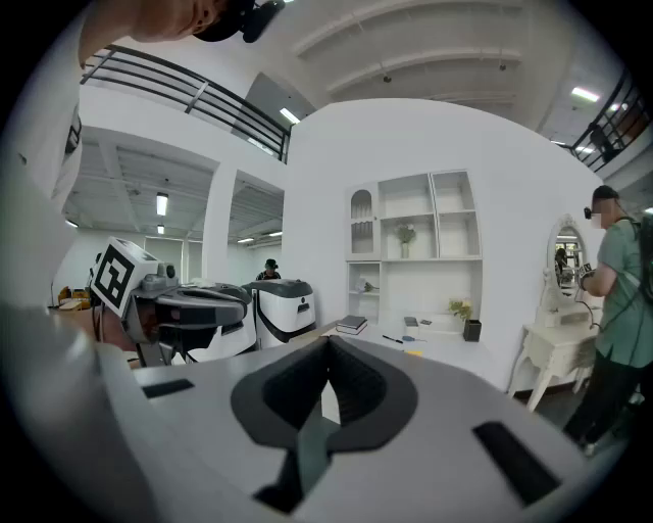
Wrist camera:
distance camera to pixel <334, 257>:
1.649 m
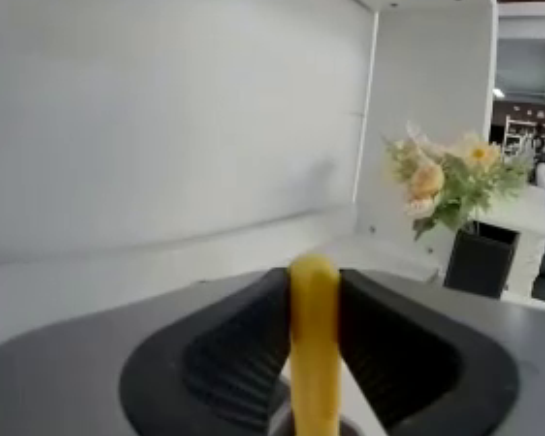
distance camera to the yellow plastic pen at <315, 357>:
0.123 m
